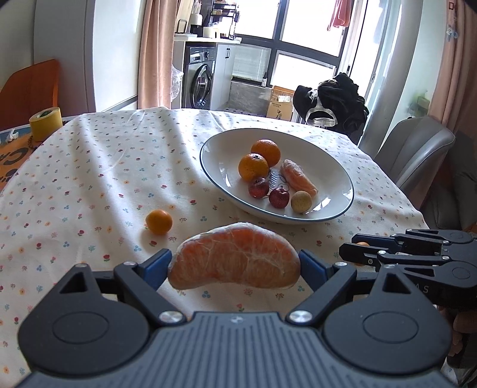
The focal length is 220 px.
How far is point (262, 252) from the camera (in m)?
0.127
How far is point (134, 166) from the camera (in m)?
0.291
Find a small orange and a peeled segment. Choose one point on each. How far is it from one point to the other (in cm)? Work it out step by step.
Small orange: pixel (265, 147), depth ≈ 30.0 cm
Peeled segment: pixel (244, 253), depth ≈ 12.6 cm
Offset in the image plane ≈ 10.9 cm
Depth offset = 30.0 - 12.6 = 17.4 cm
Distance = √(offset in the image plane² + depth offset²) = √(10.9² + 17.4²) = 20.5 cm
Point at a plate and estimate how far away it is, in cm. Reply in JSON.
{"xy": [222, 152], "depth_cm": 31.0}
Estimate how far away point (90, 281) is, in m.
0.070
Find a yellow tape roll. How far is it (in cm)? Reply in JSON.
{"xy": [53, 123], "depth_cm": 33.0}
